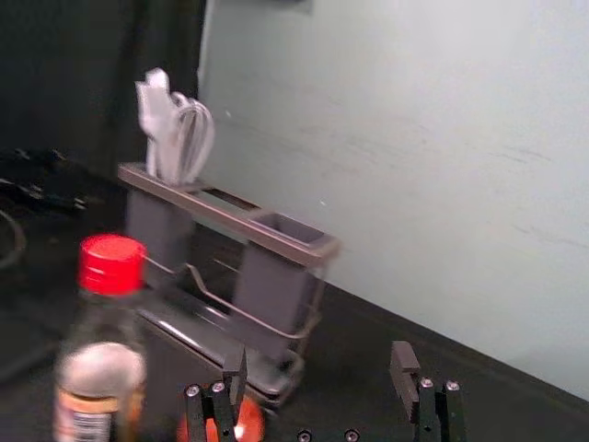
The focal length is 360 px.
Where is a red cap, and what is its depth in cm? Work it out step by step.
Pixel: (111, 258)
Endpoints: (109, 294), (114, 235)
Span in pixels = √((114 - 109)² + (294 - 235)²) = 59 px
Real span ≈ 3.3 cm
Depth = focal length × real span / span in pixels = 360 × 3.3 / 59 = 20.1 cm
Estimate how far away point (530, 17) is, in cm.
64.7
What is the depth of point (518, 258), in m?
0.736
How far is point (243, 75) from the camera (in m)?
0.913
